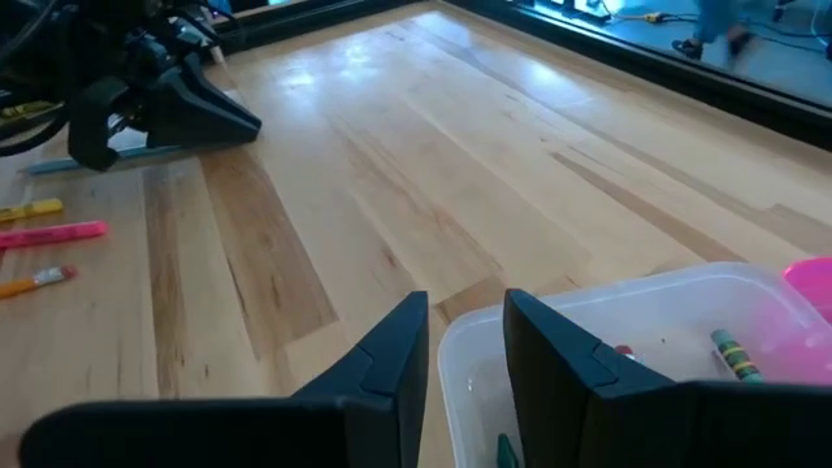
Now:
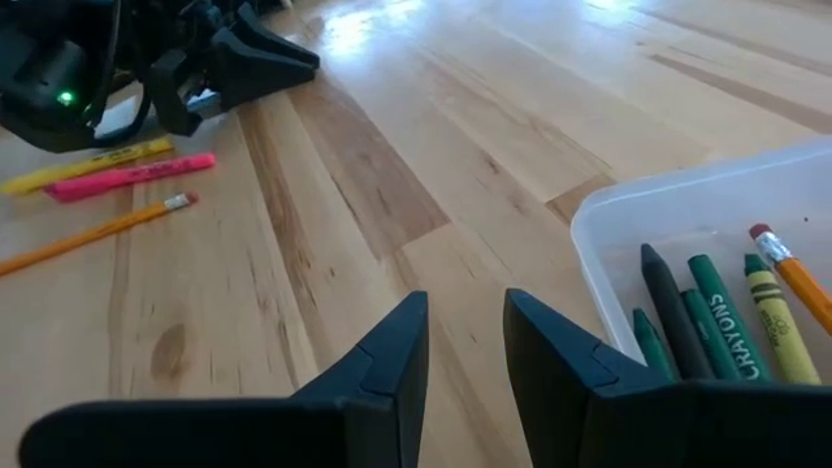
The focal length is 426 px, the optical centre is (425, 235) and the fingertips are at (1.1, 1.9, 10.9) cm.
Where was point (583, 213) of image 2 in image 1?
[452, 333]
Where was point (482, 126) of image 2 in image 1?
[388, 214]
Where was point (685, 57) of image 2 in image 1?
[581, 158]
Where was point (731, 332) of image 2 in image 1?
out of view
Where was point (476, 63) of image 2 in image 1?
[393, 144]
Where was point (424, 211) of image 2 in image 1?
[314, 305]
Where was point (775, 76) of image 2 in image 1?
[655, 186]
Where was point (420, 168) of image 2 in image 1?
[319, 255]
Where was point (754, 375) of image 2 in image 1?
out of view
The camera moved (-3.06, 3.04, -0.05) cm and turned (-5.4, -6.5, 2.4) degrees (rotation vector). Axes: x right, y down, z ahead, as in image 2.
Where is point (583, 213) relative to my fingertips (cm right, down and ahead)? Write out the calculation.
Same point in image 1: (452, 333)
Lens distortion: small
Corrected for the turn = (452, 333) rotated by (5.4, 6.5, -2.4) degrees = (503, 290)
Disparity in x = 503 - 583 = -80 px
Pixels from centre = 503 - 425 = 78 px
Depth = (focal length * move right - pixels from centre * move ahead) / disparity = (426 * (-3.06) - 78 * (-0.05)) / (-80) = (-1303.56 - (-3.9)) / (-80) = -1299.66 / (-80) = 16.2 cm
Right of the camera = (x - centre x) * depth / focal length = (583 - 425) * 16.2 / 426 = 6.0 cm
Down from the camera = (y - centre y) * depth / focal length = (213 - 235) * 16.2 / 426 = -0.8 cm
Offset = (right, down, depth) - fingertips = (6.0, -0.8, 16.2) - (1.1, 1.9, 10.9) = (4.9, -2.7, 5.3) cm
Between the fingers? no
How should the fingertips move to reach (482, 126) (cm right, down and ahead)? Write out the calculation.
Same point in image 1: (388, 214)
Lens distortion: small
Corrected for the turn = (388, 214) rotated by (5.4, 6.5, -2.4) degrees = (435, 174)
Disparity in y = 174 - 126 = 48 px
Pixels from centre = 174 - 235 = -61 px
Depth = (focal length * move down - pixels from centre * move ahead) / disparity = (426 * 3.04 - (-61) * (-0.05)) / 48 = (1295.04 - 3.05) / 48 = 1291.99 / 48 = 26.9 cm
Right of the camera = (x - centre x) * depth / focal length = (482 - 425) * 26.9 / 426 = 3.6 cm
Down from the camera = (y - centre y) * depth / focal length = (126 - 235) * 26.9 / 426 = -6.9 cm
Offset = (right, down, depth) - fingertips = (3.6, -6.9, 26.9) - (1.1, 1.9, 10.9) = (2.5, -8.8, 16.0) cm
Between the fingers? no
